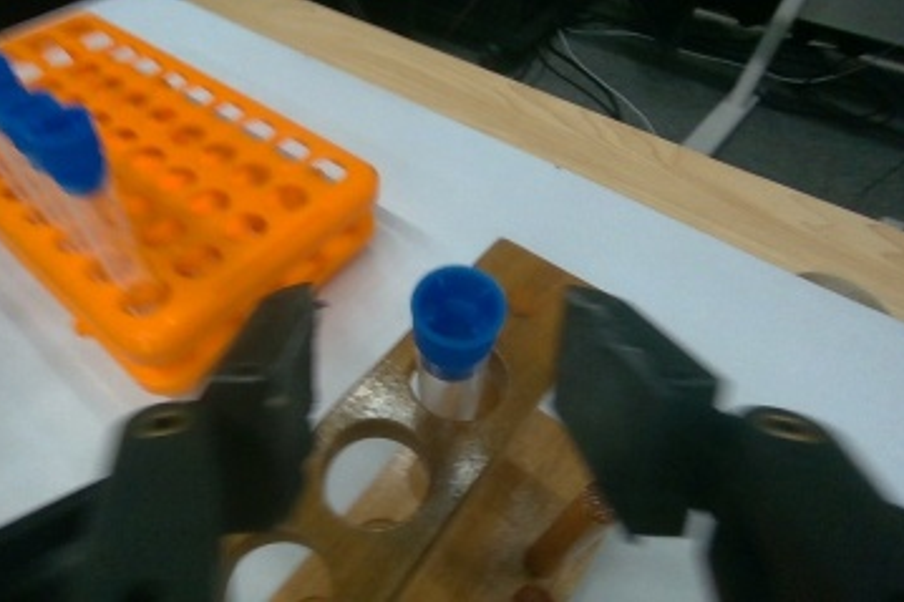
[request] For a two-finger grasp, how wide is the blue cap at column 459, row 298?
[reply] 0.6 inches
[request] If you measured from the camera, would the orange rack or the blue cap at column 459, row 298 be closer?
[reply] The blue cap
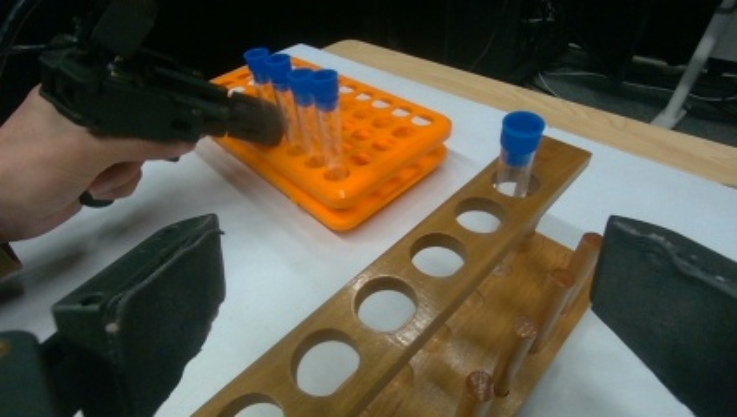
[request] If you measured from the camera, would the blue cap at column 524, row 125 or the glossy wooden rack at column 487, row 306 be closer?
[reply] The blue cap
